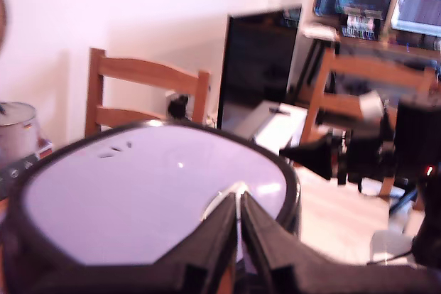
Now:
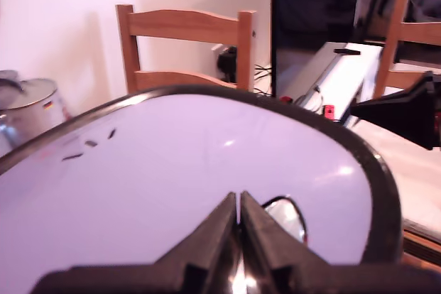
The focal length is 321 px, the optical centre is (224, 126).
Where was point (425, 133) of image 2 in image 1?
[324, 169]
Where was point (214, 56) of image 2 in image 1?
[166, 102]
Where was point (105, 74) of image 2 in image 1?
[66, 106]
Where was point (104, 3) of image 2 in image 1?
[77, 43]
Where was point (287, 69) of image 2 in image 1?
[228, 121]
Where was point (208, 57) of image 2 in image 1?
[161, 102]
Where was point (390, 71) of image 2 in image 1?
[312, 129]
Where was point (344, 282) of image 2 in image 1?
on the gripper
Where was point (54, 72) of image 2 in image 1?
[20, 99]
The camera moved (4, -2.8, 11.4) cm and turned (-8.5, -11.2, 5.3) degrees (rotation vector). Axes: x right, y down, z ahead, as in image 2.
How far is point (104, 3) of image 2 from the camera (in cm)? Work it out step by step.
Match in image 1: (77, 43)
Lens distortion: small
Corrected for the turn = (77, 43) rotated by (8.5, 11.2, -5.3) degrees = (134, 9)
Parallax in x = 134 - 104 = 30 px
Pixels from centre = 134 - 224 = -90 px
Depth = (focal length * move right - pixels from centre * move ahead) / parallax = (321 * 4 - (-90) * 11.4) / 30 = (1284 - (-1026)) / 30 = 2310 / 30 = 77.0 cm
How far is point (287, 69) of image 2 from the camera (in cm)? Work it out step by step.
Match in image 1: (228, 121)
Lens distortion: small
Corrected for the turn = (228, 121) rotated by (8.5, 11.2, -5.3) degrees = (289, 69)
Parallax in x = 289 - 287 = 2 px, too small to triangulate
Estimated depth ≈ 97.4 cm
